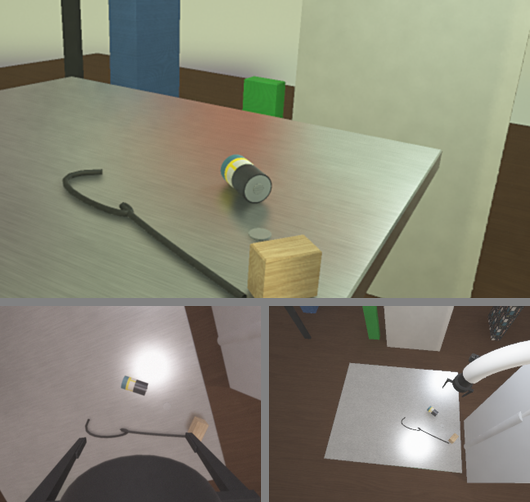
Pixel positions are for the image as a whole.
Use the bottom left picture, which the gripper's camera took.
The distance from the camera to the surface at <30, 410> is 503mm.
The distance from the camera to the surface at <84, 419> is 482mm.
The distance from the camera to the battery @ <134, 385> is 401mm.
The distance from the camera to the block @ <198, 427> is 394mm.
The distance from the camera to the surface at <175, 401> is 427mm.
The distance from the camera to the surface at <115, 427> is 473mm.
